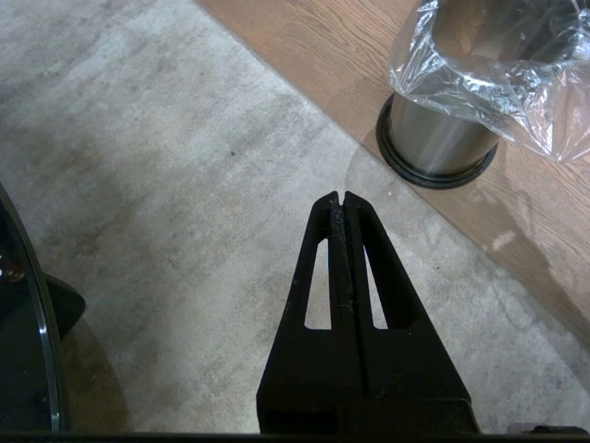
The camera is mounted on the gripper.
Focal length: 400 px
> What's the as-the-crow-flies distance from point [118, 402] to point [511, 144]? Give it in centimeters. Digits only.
87.6
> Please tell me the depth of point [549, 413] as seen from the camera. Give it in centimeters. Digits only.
63.5
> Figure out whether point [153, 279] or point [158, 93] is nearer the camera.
point [153, 279]
